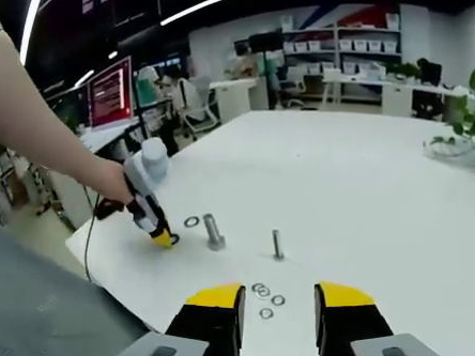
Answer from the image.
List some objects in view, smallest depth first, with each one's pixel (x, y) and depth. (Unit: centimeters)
- metal bolt: [215, 241]; 37.8 cm
- white storage box: [393, 20]; 357.2 cm
- white storage box: [345, 44]; 439.6 cm
- white storage box: [287, 21]; 470.8 cm

